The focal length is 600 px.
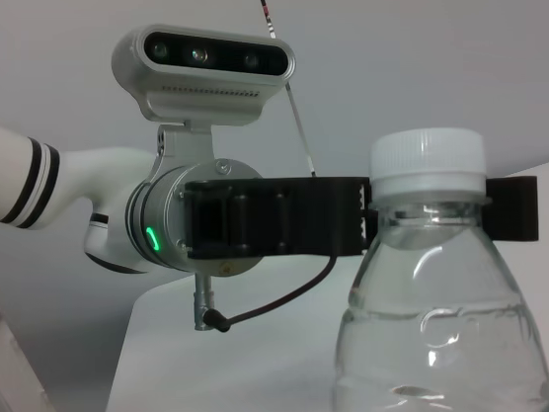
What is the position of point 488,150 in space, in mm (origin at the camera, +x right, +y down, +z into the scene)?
(252, -65, 707)

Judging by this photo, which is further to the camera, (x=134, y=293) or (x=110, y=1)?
(x=134, y=293)

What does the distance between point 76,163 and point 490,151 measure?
1.680 feet

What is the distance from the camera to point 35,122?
2.103 ft

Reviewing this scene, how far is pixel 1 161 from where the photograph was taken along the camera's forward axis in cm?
33.2

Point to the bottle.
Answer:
(442, 363)

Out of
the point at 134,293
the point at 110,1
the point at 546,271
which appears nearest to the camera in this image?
the point at 546,271

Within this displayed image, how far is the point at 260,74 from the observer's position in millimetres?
278

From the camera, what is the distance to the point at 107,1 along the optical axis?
0.609 m

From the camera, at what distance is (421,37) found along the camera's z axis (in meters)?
0.652

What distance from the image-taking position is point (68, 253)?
0.697 m

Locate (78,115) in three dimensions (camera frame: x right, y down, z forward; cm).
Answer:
(-20.8, -9.7, 64.3)

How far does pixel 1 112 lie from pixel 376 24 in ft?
1.330

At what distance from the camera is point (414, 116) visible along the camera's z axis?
686 mm

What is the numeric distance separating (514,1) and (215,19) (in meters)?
0.316

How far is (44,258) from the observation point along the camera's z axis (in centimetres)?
69.7

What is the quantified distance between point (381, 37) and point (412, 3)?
0.148ft

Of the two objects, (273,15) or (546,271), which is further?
(273,15)
